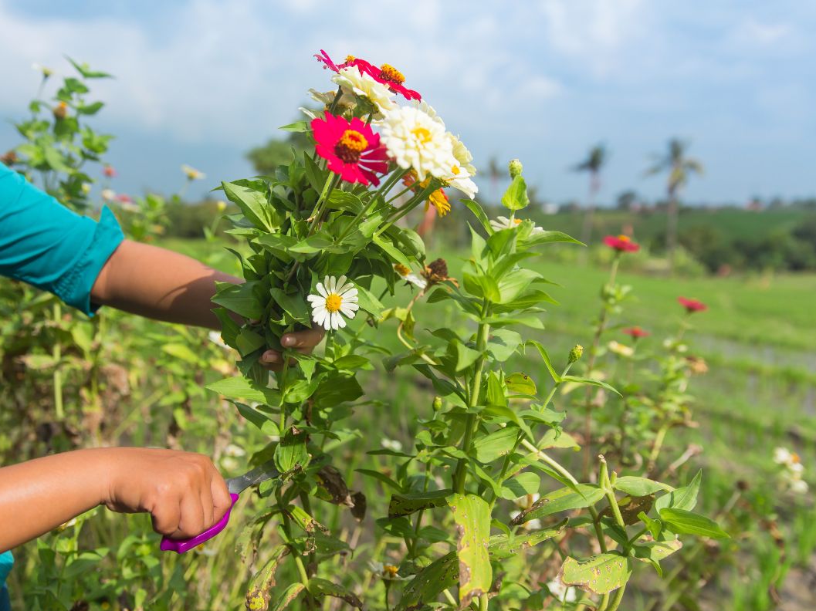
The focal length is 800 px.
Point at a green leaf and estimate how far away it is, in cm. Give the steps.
Position in the image: (472, 545)
Edge pixels: (468, 495), (468, 605)
Size in the image = 605 - 495 = 110 px
Actual size: about 9.2 cm
Distance from the camera = focal length * actual size / size in the image = 800 * 9.2 / 110 = 66.9 cm
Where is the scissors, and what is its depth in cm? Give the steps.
Position in the image: (223, 522)
Edge pixels: (162, 550), (273, 463)
Size in the image = sqrt((273 - 162)^2 + (550 - 463)^2) = 141 px
Actual size: about 13.2 cm
Distance from the camera = focal length * actual size / size in the image = 800 * 13.2 / 141 = 74.9 cm
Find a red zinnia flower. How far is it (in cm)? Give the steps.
Position in the image: (374, 72)
Edge pixels: (316, 54), (421, 96)
Size in the image = sqrt((421 - 316)^2 + (96 - 54)^2) = 113 px
Actual size: about 9.5 cm
Distance from the camera = focal length * actual size / size in the image = 800 * 9.5 / 113 = 67.3 cm
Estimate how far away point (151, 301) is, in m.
0.92
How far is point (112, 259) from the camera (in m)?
0.95
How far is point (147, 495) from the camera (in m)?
0.61
